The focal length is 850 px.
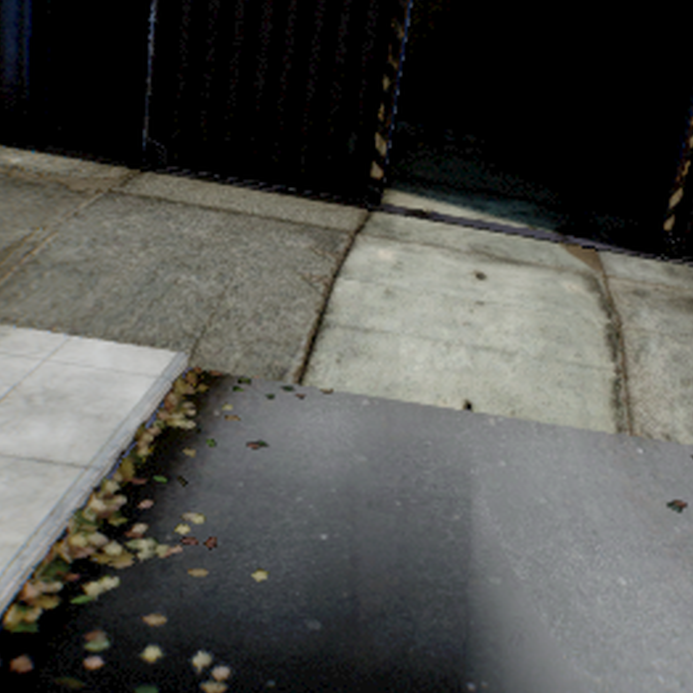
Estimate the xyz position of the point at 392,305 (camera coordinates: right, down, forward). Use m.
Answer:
(0.76, -0.65, 13.04)

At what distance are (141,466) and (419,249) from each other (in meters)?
6.79

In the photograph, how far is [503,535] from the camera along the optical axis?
9.32 meters

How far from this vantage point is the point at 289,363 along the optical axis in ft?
39.6

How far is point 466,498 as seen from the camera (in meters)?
9.86

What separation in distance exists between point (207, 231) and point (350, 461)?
5.82 meters

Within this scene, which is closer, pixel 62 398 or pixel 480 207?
pixel 62 398

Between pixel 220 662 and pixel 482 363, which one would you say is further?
pixel 482 363

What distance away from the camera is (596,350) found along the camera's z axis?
1257cm

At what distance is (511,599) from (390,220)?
30.3 ft

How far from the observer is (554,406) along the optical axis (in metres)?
11.7

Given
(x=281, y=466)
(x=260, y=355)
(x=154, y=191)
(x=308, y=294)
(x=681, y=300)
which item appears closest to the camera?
(x=281, y=466)

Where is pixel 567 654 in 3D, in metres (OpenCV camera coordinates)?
(2.05, 2.78, 7.89)

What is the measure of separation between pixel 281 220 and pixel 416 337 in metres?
4.22

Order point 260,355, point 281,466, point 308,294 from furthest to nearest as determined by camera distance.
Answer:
point 308,294 → point 260,355 → point 281,466

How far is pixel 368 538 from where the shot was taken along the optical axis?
30.0 feet

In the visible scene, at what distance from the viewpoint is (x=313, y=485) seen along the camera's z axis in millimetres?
9868

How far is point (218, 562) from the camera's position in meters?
8.71

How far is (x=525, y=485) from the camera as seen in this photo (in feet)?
33.3

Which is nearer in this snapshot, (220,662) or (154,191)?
(220,662)

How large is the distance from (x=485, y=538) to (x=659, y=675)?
2.25 metres

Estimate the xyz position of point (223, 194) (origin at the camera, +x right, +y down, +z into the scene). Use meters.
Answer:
(-2.19, -2.91, 16.45)

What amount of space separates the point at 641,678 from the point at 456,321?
246 inches
